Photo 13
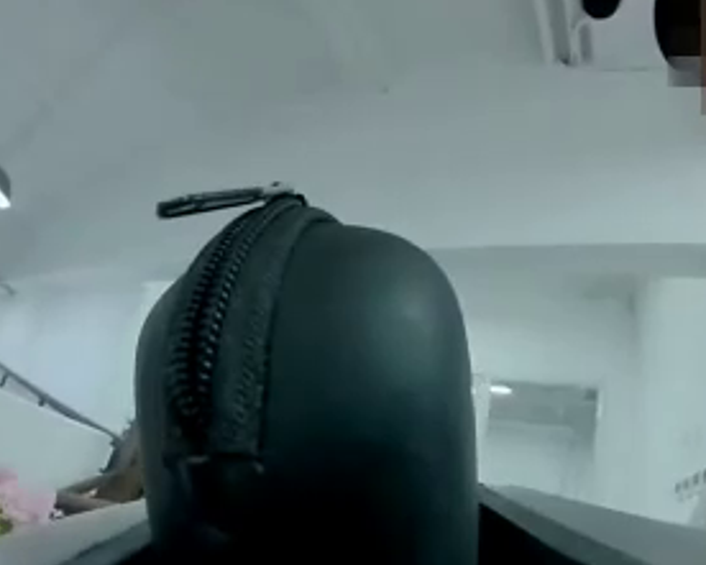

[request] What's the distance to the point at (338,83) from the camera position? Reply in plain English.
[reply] It's roughly 2.47 m from the lens.
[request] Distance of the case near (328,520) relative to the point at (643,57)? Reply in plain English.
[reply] Estimated: 2.48 m.
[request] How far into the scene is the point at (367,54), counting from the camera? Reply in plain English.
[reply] 2.24 m, roughly.
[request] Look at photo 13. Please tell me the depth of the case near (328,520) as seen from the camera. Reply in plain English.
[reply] Around 0.07 m.
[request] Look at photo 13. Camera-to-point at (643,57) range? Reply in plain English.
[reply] Roughly 1.60 m from the viewpoint.
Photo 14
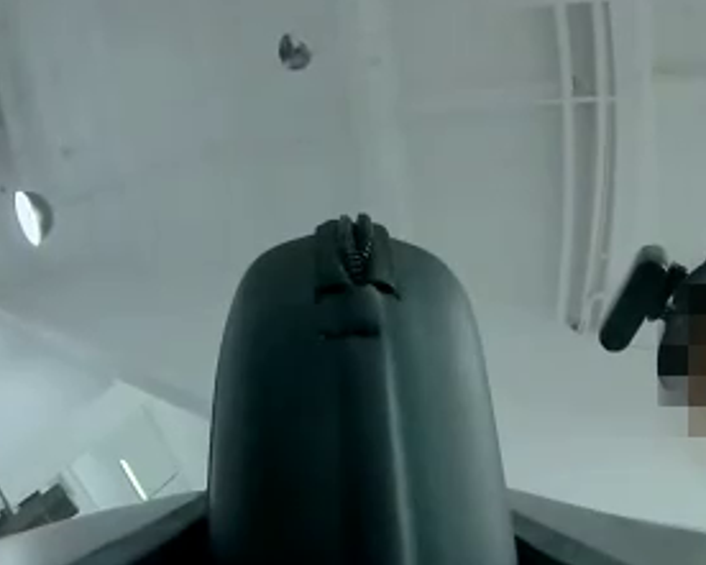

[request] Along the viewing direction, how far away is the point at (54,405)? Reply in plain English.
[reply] The point at (54,405) sits about 2.59 m away.
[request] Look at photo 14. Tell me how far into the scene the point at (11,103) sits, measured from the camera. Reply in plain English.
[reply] I'd estimate 3.67 m.
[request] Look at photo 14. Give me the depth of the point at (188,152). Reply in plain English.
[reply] It's about 3.12 m away.
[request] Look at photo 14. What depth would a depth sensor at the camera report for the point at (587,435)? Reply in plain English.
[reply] I'd say 1.43 m.
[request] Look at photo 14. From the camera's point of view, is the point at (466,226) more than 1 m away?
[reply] Yes
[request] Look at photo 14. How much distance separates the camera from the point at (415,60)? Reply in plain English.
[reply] It's about 2.13 m away.
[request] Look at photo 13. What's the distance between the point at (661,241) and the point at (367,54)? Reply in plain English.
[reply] I get 1.93 m.
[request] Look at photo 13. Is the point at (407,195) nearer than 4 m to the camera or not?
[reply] Yes
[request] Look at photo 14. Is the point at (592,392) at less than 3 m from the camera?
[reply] Yes
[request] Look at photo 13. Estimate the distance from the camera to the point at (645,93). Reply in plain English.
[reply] Somewhere near 1.53 m.
